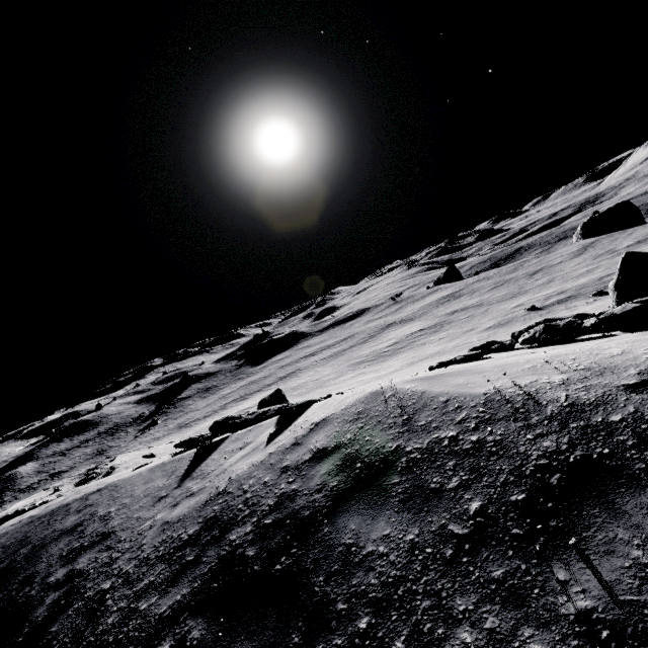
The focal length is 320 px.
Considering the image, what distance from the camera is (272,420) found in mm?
9375

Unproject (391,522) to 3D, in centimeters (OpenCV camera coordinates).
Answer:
(68, 201, 327)

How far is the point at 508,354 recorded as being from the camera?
6797 mm

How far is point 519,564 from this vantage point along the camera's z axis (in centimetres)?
237

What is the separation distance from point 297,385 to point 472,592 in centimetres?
5344

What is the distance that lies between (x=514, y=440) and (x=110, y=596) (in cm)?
609

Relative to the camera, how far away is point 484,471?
3223 millimetres

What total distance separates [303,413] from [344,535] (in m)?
4.61

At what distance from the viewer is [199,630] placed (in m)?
3.36

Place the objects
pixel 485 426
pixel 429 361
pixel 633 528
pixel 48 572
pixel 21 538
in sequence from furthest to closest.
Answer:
pixel 429 361 → pixel 21 538 → pixel 48 572 → pixel 485 426 → pixel 633 528

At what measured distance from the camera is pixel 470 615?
2258 mm

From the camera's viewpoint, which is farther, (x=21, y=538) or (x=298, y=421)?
(x=21, y=538)

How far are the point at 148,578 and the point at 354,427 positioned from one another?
12.1 feet

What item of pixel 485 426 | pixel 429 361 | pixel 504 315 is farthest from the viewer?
pixel 504 315

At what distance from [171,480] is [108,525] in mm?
1556

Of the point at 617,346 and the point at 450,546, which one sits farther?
the point at 617,346

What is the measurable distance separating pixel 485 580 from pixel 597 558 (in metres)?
0.75

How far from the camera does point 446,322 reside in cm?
5475

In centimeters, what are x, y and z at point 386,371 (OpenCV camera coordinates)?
(701, 530, 3650)

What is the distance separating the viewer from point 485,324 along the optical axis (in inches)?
1660

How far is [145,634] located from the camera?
12.2ft

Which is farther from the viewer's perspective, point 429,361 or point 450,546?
point 429,361

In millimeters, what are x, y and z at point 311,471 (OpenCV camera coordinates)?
(-188, 2192, 4820)
